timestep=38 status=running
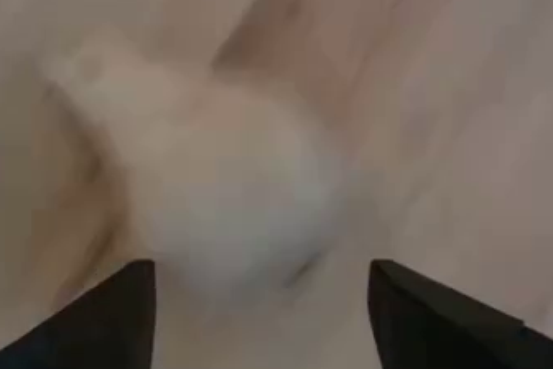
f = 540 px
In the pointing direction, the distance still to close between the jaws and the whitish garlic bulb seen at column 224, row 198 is 2.2 centimetres.
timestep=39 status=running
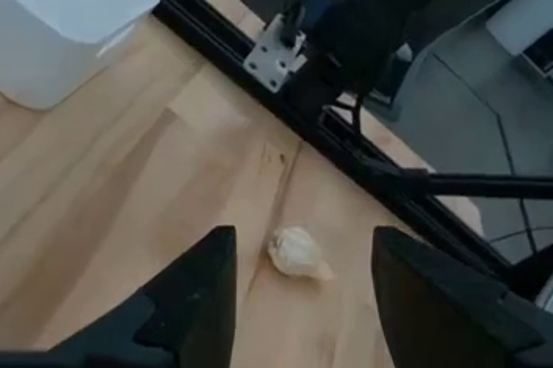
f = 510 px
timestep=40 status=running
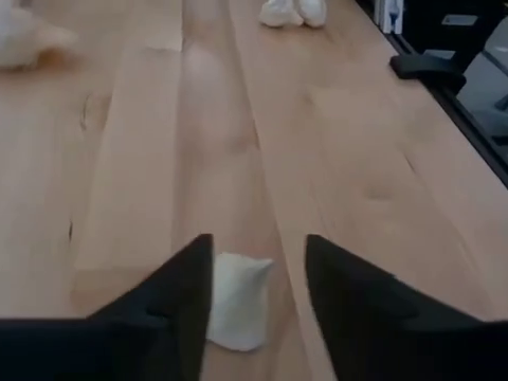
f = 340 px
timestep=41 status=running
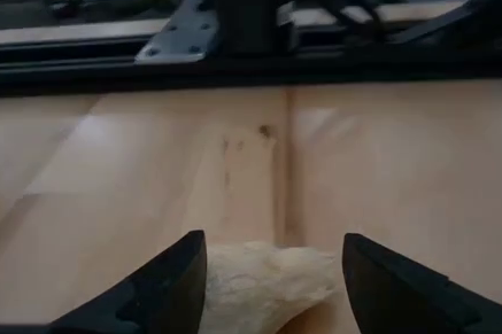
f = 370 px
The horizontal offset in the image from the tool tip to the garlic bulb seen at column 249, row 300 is 0.9 centimetres left.
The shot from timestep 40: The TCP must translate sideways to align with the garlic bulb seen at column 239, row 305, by 0.8 centimetres left.
